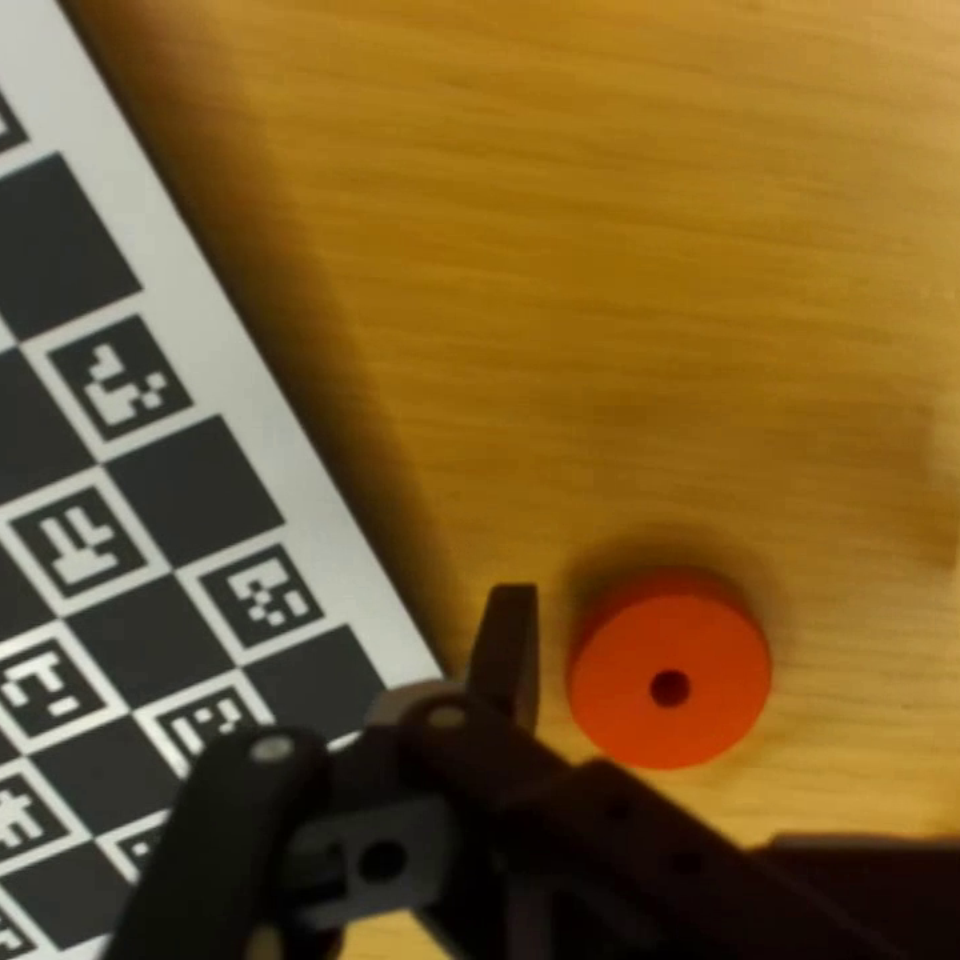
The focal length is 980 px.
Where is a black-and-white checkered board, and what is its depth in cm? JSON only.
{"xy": [78, 588], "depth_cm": 15.6}
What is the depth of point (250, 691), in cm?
16.7
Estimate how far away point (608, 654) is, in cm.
17.1
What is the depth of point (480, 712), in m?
0.116
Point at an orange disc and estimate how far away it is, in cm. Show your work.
Pixel: (671, 655)
Opposite edges: (574, 718), (758, 626)
Size in pixels = sqrt((758 - 574)**2 + (718 - 626)**2) = 206 px
Actual size ~ 3.7 cm
Depth = focal length * actual size / size in pixels = 980 * 3.7 / 206 = 17.6 cm
